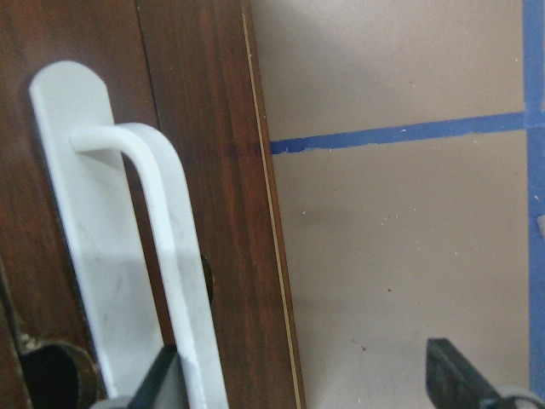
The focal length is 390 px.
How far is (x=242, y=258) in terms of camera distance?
237mm

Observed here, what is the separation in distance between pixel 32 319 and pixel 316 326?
219 mm

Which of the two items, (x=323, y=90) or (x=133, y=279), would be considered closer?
(x=133, y=279)

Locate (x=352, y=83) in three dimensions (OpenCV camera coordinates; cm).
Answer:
(4.7, -7.5, 24.9)

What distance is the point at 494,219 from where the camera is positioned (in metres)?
0.235

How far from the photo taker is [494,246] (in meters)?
0.238

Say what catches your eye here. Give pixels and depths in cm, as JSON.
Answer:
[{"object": "drawer", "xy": [197, 128], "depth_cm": 20.1}, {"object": "long white handle", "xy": [166, 247], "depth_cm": 12.4}]

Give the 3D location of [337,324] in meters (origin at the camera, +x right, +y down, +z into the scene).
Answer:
(0.045, 0.091, 0.293)

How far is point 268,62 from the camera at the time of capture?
0.874 feet

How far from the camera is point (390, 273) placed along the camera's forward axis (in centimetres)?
26.8

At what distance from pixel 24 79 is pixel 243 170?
0.137m

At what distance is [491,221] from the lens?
0.774 feet

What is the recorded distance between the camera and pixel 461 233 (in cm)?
24.4

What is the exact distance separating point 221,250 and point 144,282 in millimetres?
69

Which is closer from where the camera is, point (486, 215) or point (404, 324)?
point (486, 215)

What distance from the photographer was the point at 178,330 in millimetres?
130

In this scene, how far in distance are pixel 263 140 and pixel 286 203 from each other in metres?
0.049

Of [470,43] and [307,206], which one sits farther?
[307,206]
